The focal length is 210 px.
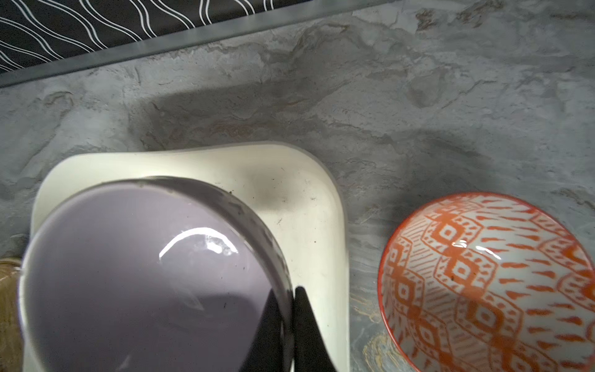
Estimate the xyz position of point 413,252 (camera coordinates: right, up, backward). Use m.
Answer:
(0.107, -0.057, -0.176)

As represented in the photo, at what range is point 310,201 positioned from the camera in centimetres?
20.2

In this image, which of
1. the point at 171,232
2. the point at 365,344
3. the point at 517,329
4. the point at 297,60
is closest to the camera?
the point at 171,232

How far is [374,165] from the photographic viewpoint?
0.197 metres

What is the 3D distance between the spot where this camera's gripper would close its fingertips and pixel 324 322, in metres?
0.129

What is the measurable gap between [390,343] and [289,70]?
0.864ft

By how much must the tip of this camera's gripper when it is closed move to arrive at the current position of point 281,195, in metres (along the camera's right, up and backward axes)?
(-0.004, 0.036, -0.114)

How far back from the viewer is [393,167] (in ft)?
0.635

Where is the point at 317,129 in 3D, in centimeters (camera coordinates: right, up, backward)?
(3.0, 4.8, -21.0)

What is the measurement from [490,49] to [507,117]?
0.193 ft

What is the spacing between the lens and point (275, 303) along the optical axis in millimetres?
80

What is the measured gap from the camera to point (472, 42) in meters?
0.187

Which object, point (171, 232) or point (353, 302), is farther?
point (353, 302)

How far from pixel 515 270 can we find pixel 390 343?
112 millimetres

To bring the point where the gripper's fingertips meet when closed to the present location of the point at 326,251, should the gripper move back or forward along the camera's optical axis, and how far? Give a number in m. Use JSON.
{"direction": "forward", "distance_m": 0.103}

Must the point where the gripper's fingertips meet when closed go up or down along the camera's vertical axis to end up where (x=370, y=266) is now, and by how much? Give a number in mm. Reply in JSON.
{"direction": "down", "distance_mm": 24}

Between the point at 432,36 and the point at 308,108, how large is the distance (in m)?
0.128

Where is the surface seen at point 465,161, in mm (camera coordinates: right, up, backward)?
(157, 15, -183)

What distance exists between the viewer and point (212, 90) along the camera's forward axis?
23.6 centimetres

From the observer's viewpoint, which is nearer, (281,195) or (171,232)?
(171,232)

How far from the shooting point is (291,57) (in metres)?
0.220

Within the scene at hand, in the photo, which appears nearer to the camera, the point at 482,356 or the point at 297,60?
the point at 482,356

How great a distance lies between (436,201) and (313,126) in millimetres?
121

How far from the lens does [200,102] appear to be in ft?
0.782

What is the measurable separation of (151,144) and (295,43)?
19.6 cm

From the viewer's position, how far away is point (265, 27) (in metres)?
0.237

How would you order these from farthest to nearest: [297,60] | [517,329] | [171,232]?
[297,60] > [517,329] > [171,232]
